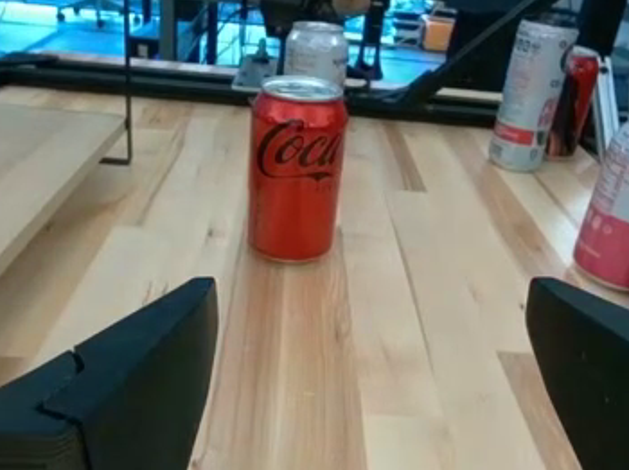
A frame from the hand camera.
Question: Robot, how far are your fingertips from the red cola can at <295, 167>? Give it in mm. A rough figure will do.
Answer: approximately 270 mm

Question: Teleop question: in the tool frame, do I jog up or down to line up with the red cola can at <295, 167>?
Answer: down

